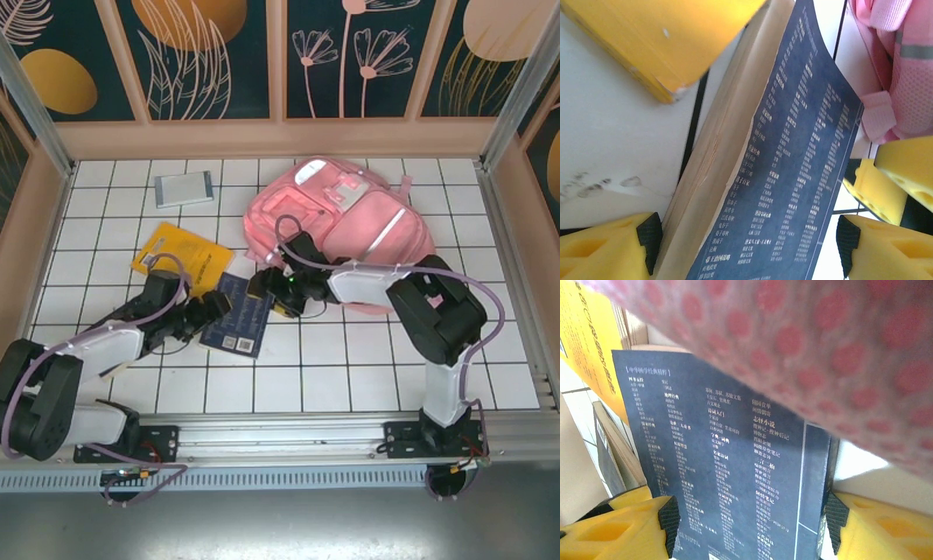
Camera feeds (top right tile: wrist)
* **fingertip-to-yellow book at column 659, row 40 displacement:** 2.9 cm left, 6.8 cm up, 1.2 cm forward
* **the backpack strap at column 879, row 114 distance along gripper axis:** 13.0 cm
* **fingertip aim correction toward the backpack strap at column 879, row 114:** 12.0 cm right, 0.2 cm up
